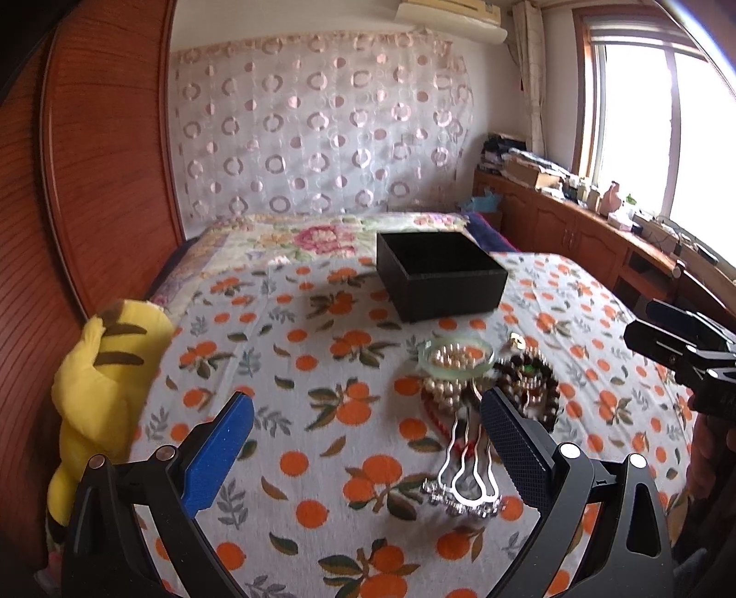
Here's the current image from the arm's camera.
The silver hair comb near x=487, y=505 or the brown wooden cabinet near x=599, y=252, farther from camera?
the brown wooden cabinet
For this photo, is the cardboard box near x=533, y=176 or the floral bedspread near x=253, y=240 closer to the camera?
the floral bedspread
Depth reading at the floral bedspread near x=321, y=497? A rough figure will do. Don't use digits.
sixteen centimetres
